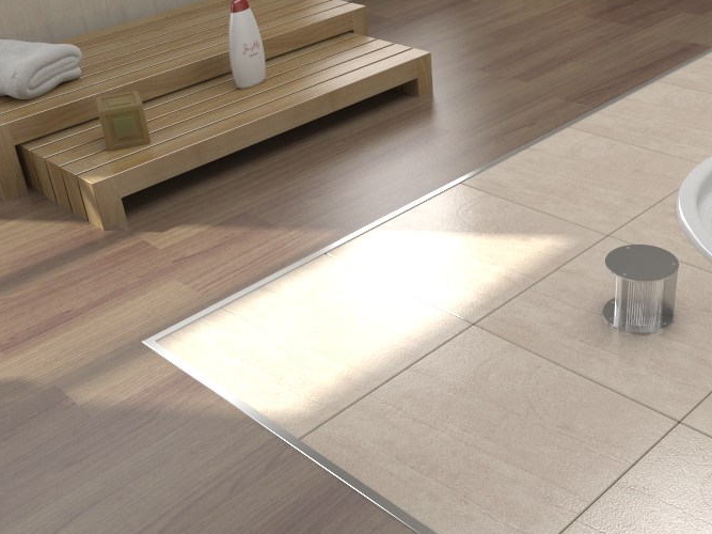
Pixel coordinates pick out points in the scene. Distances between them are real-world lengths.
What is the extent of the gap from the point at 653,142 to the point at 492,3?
1.64 m

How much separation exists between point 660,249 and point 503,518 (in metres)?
0.74

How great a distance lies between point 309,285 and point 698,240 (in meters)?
0.93

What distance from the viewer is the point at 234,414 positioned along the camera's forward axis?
1.84m

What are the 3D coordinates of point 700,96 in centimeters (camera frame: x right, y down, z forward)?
(112, -56, 303)

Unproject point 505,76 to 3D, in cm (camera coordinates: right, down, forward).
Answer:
(53, -68, 334)

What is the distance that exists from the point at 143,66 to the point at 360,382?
5.29ft

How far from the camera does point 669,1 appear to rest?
3.97 m

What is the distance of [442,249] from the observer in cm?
232

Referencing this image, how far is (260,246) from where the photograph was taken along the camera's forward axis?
7.94 feet

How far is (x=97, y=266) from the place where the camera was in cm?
241

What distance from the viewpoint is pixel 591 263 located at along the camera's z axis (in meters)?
2.20

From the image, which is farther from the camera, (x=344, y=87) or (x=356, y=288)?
(x=344, y=87)

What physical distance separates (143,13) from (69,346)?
1.99 meters

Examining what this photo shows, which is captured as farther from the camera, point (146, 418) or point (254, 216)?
point (254, 216)

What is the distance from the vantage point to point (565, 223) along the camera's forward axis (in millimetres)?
2377

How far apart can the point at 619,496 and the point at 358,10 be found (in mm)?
2354

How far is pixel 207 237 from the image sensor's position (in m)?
2.49

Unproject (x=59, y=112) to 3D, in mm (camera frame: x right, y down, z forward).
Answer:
(-863, -450, 2816)

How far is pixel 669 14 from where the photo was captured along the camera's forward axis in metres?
3.82

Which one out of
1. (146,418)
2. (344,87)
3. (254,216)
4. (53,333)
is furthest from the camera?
(344,87)

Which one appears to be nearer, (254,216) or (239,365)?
(239,365)

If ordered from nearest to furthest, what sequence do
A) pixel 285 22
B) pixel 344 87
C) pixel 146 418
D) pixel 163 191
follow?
pixel 146 418 < pixel 163 191 < pixel 344 87 < pixel 285 22
